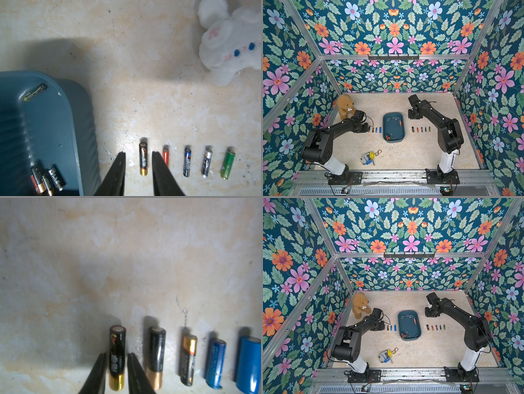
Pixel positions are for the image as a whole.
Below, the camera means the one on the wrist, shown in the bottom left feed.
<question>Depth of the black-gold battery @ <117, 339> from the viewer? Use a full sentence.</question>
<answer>The black-gold battery @ <117, 339> is at a depth of 8.5cm.</answer>
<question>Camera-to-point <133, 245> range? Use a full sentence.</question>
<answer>Looking through the camera, point <133, 245> is about 9.0cm away.</answer>
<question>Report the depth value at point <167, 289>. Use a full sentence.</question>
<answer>The distance between the lens and point <167, 289> is 9.9cm.</answer>
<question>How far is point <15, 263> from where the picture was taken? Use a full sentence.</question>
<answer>From the lens, point <15, 263> is about 7.9cm away.</answer>
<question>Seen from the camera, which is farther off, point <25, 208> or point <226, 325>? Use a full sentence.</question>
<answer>Of point <25, 208> and point <226, 325>, the one sitting further away is point <226, 325>.</answer>
